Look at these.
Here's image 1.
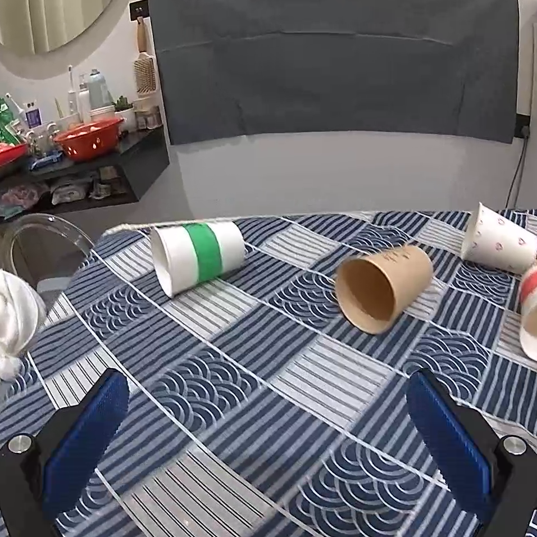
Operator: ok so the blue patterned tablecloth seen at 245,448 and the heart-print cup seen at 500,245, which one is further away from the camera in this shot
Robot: the heart-print cup
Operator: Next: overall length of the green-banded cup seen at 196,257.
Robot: 10.5 centimetres
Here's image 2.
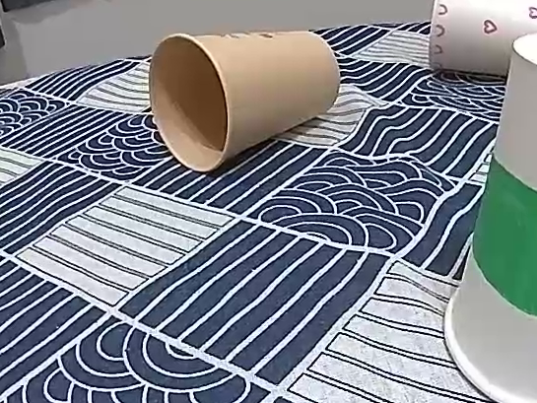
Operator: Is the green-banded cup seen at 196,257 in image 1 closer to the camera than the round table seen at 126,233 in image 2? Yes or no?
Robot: no
